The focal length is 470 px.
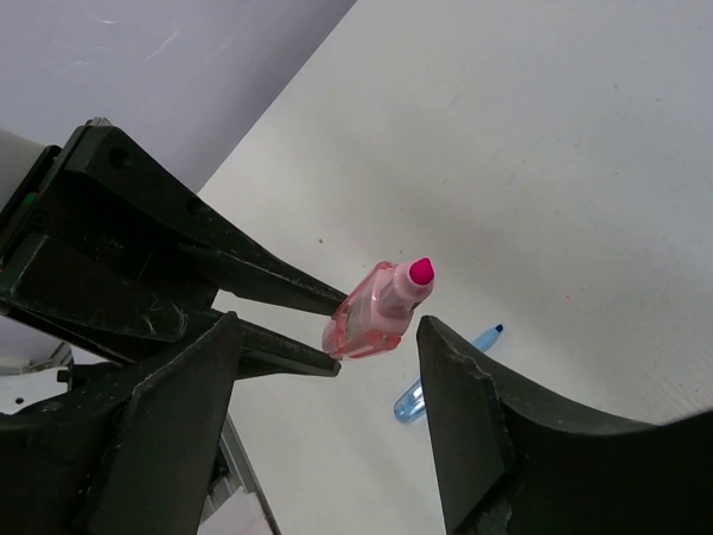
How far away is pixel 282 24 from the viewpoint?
2.128 ft

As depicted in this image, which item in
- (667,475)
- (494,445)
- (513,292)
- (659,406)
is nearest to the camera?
(667,475)

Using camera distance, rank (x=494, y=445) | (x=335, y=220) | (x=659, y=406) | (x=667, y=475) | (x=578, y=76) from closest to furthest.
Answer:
(x=667, y=475), (x=494, y=445), (x=659, y=406), (x=578, y=76), (x=335, y=220)

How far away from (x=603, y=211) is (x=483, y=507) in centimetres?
34.9

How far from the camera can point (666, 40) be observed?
389mm

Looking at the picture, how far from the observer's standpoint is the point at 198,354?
0.355 ft

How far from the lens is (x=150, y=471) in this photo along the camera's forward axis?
8.2cm

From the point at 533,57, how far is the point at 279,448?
46.0cm

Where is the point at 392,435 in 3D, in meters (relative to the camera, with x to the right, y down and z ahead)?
(0.031, 0.147, 0.404)

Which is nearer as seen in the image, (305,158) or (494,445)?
(494,445)

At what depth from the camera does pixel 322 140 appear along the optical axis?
578 mm

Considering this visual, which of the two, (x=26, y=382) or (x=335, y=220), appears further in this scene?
(x=335, y=220)

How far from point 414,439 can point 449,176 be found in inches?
9.81

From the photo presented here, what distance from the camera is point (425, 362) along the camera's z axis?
13.9 cm

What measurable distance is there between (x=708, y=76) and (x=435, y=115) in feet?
0.755

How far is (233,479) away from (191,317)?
0.383 m

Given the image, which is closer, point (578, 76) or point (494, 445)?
point (494, 445)

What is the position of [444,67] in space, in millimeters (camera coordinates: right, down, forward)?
(96, -219, 511)

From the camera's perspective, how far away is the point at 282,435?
1.528 ft

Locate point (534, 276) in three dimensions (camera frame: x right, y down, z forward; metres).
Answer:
(0.146, 0.008, 0.384)

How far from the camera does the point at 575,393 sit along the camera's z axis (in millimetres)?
340

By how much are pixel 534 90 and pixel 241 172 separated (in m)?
0.390

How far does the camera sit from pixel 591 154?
0.392 metres
